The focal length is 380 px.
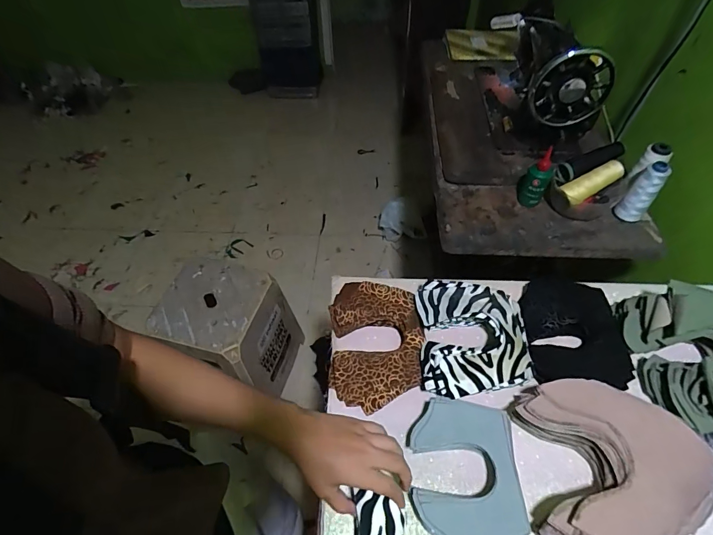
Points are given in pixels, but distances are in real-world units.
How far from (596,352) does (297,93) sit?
220.9cm

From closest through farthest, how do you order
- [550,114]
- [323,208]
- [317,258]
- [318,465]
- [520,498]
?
[318,465], [520,498], [550,114], [317,258], [323,208]

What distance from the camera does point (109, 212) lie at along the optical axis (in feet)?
5.953

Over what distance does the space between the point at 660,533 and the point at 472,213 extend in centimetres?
51.1

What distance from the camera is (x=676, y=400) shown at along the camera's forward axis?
47.1 centimetres

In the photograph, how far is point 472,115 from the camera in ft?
2.901

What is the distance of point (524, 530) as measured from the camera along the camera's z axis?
0.402m

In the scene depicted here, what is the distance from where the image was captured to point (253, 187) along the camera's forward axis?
6.149 feet

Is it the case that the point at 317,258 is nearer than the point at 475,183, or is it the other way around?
the point at 475,183

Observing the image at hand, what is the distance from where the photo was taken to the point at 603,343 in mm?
532

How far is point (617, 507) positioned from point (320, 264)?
1272mm

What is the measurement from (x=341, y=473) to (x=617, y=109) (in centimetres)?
94.9

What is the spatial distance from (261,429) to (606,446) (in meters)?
0.381

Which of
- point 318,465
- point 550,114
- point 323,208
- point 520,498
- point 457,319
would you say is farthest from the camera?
point 323,208

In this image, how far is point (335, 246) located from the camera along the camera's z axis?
1.604 m

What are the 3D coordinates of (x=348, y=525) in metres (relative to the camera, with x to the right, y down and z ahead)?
(-0.009, 0.295, 0.438)

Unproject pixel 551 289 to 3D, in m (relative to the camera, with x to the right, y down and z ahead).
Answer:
(0.298, 0.033, 0.593)

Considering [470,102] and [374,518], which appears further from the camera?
[470,102]

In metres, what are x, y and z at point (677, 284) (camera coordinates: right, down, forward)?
(0.434, 0.023, 0.526)

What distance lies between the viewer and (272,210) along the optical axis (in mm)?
1804

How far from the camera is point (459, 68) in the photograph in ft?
3.341

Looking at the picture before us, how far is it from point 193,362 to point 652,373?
0.566 m

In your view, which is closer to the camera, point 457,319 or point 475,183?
point 457,319
